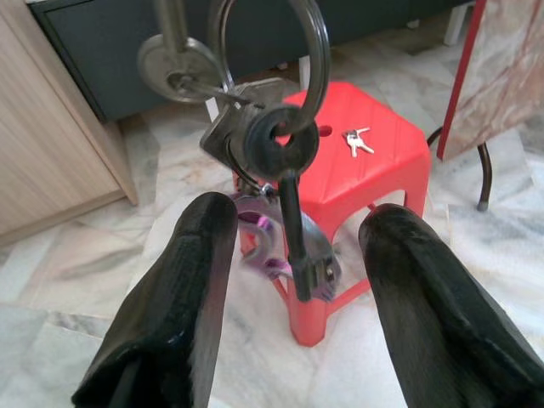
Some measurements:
> Along the viewing direction, how far away is the spot at pixel column 518, row 102, in centimeters? Leave out the unit.
78.6
> Answer this for the image: the spot at pixel column 110, row 150 closer to the camera than the spot at pixel column 70, row 61?
No.
> Compute the norm of the vector from the spot at pixel column 70, row 248 to the spot at pixel column 166, row 194. In centimeters, please. Leave out the unit.
33.5
> Q: distance between the spot at pixel column 70, row 61 and the spot at pixel column 134, row 201, in centimeters? Leave out the unit.
44.2
> At what distance from the camera does the spot at pixel column 70, row 248 appear, in centimeters? Leave out the unit.
106.0
> In this picture, how far from the camera is the spot at pixel column 134, row 201, in centimeters? Leave out the unit.
113.0
> What's the camera depth reading for the spot at pixel column 529, row 148, in centimeters? Leave out the unit.
111.8
> What's the range from the camera to the spot at pixel column 166, row 194, in centimeters? Leave out the unit.
116.7
